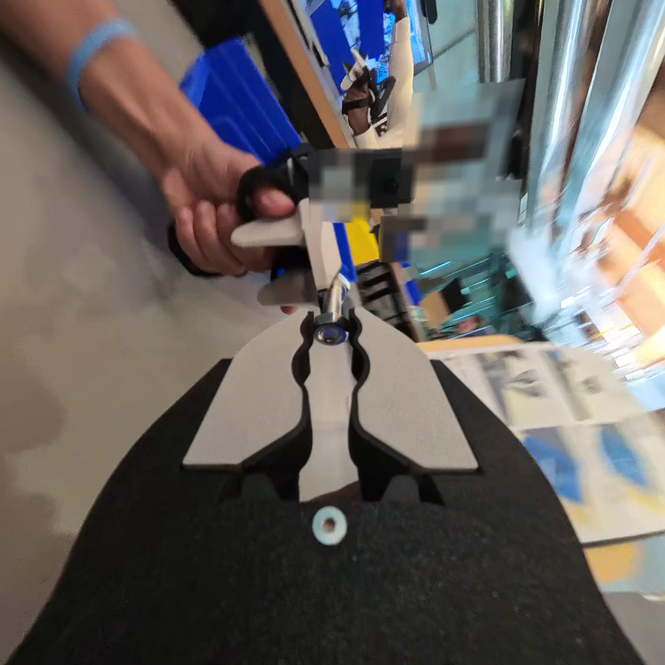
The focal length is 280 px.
### Kindly provide the distance between the spot at pixel (11, 443) and the spot at pixel (324, 30). Give it in centimeters.
approximately 152.2 cm

### What distance is the spot at pixel (364, 657) from the camera at in centimeters?
approximately 3.6 cm

### What is the Euclidean distance between the spot at pixel (272, 142) and the spot at pixel (32, 155) in centimeters?
approximately 33.9 cm

### i need the depth for the spot at pixel (32, 155)
Give it in centimeters.
approximately 19.1 cm

### Which is nearer in depth, the spot at pixel (11, 443) or the spot at pixel (120, 302)?
the spot at pixel (11, 443)

